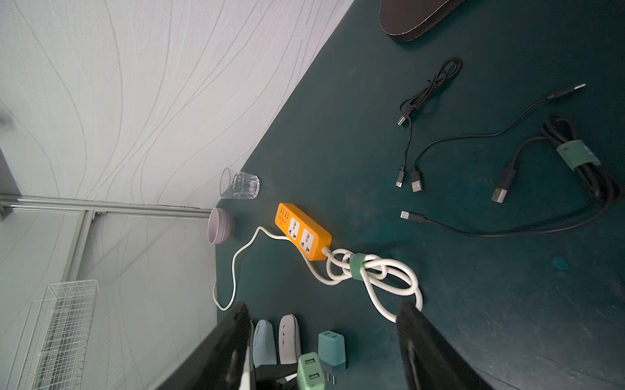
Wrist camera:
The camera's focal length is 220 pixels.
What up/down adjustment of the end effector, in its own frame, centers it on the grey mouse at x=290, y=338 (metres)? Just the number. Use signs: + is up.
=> -0.35
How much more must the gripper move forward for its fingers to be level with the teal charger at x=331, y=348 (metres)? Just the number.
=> 0.14
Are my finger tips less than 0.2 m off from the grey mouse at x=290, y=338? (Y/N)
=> N
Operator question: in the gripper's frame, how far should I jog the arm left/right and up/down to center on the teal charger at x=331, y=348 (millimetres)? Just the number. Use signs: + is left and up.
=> [-16, -266]
